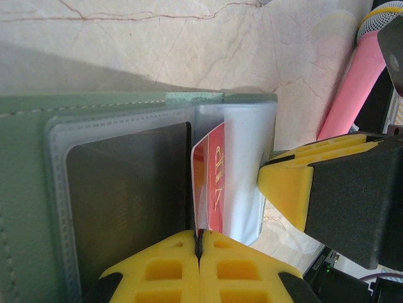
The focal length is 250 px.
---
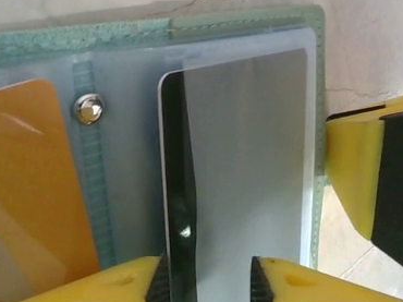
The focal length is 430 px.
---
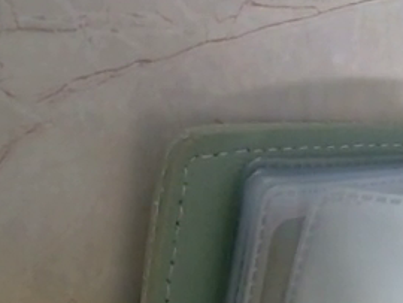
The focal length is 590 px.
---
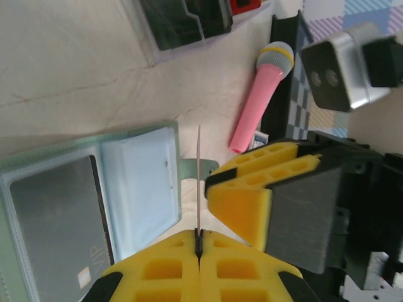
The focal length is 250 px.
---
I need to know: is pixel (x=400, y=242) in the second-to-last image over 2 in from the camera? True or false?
True.
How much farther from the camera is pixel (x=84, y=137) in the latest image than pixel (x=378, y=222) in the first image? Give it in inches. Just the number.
2.1
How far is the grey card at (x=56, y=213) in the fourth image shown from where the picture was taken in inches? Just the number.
5.5
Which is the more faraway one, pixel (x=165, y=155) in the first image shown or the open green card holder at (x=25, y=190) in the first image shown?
pixel (x=165, y=155) in the first image shown
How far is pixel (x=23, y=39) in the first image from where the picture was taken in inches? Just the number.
2.4
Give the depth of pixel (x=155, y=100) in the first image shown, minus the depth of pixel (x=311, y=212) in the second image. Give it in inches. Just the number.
-2.1
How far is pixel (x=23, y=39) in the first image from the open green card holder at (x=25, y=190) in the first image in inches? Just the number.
1.5
